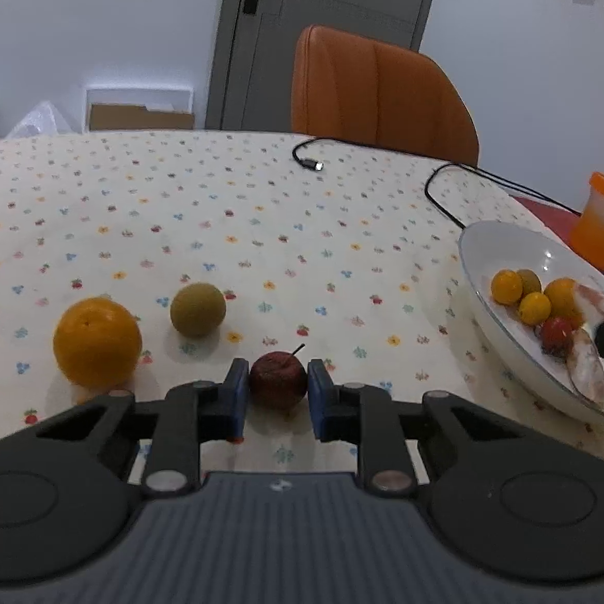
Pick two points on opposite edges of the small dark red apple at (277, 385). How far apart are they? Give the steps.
True span ≈ 2.5 cm
Edges: (274, 411), (281, 351)
Apparent span = √((281 - 274)² + (411 - 351)²) = 60 px
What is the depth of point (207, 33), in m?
1.30
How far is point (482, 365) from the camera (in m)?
0.20
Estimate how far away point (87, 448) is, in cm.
6.5
